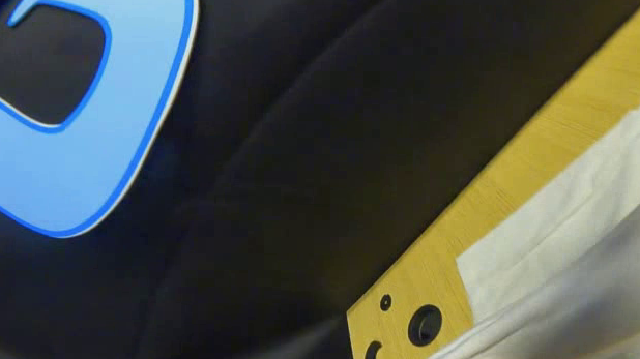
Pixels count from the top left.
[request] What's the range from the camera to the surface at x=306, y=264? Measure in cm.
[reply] That's 38.3 centimetres.
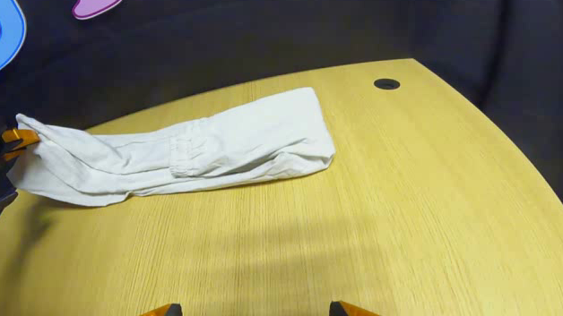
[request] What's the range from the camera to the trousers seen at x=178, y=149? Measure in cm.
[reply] That's 45.8 centimetres.
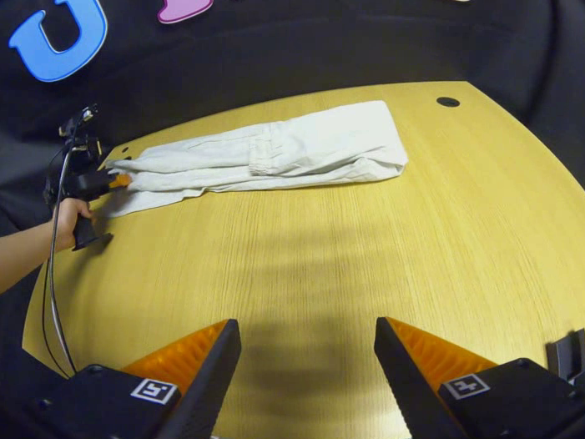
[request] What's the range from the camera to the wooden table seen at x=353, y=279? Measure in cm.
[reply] That's 28.7 centimetres.
